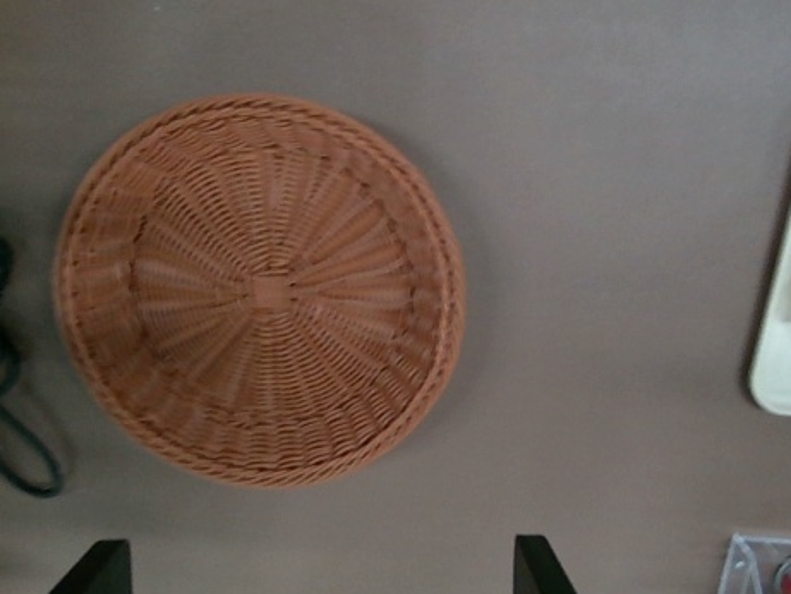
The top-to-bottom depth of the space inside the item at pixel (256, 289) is 0.04 m.
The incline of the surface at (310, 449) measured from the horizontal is 49°.
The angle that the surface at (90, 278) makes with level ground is 56°.
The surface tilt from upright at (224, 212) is 87°.
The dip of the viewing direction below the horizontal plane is 75°.
